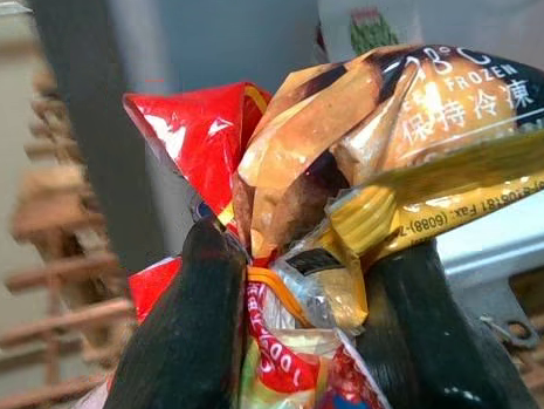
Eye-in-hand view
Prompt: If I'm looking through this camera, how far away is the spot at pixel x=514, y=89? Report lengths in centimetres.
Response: Roughly 7.0 centimetres

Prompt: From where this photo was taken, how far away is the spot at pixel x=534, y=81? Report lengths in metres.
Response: Roughly 0.072 metres

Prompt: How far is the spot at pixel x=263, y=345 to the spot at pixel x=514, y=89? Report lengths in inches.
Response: Roughly 2.1 inches

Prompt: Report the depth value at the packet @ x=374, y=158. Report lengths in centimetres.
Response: Roughly 7.1 centimetres

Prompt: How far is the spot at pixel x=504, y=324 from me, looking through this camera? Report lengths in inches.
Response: Roughly 11.4 inches

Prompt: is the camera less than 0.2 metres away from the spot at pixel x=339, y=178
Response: Yes

